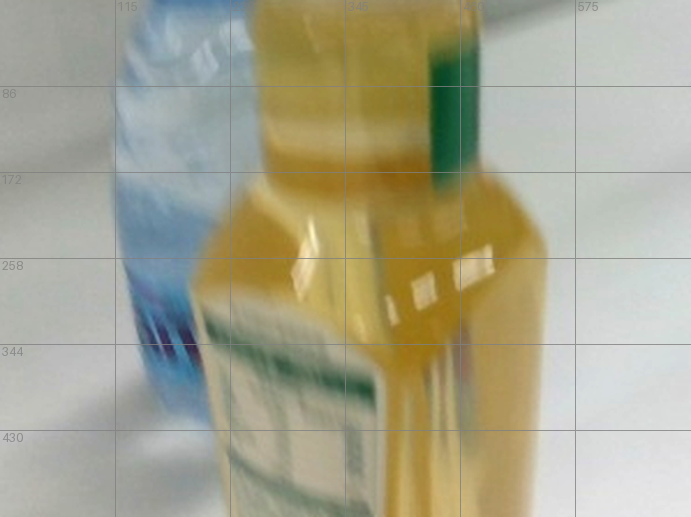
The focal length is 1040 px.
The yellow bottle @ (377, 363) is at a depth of 16.7 centimetres.
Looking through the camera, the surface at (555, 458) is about 30.6 centimetres away.
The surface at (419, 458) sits 18.2 centimetres from the camera.
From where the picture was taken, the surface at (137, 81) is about 27.6 centimetres away.
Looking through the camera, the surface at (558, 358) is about 34.1 centimetres away.
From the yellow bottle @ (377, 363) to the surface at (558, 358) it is 18.7 centimetres.
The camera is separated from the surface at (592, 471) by 30.0 centimetres.
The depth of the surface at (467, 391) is 18.1 centimetres.
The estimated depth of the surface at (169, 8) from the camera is 27.1 centimetres.
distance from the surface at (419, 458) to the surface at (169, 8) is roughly 14.3 centimetres
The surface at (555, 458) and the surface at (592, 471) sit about 1.2 centimetres from each other.
